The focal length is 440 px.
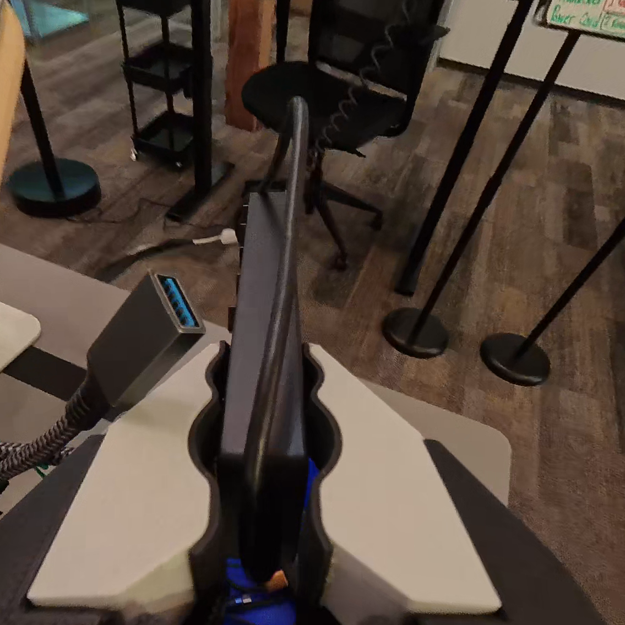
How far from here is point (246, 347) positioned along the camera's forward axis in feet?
0.374

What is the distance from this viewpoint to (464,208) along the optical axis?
98.54 inches

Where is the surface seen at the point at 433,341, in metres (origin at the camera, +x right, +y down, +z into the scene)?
(0.428, 0.129, 1.686)

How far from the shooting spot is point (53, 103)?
2.669 meters

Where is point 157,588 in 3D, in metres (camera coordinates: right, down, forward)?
(-0.023, 0.041, 0.057)

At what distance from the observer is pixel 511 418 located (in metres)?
1.515

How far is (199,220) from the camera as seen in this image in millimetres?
2052

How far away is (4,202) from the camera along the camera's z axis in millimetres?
1918

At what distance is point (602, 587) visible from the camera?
3.732 feet

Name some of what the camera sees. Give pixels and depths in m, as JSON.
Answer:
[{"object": "flat black plastic USB hub", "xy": [261, 366], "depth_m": 0.103}, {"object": "blue-tongued socket", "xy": [147, 337], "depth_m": 0.093}]

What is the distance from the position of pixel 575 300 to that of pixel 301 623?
2.097 metres

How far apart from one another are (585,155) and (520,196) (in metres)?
0.847

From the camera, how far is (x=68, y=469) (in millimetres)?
75

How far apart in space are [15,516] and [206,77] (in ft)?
6.888
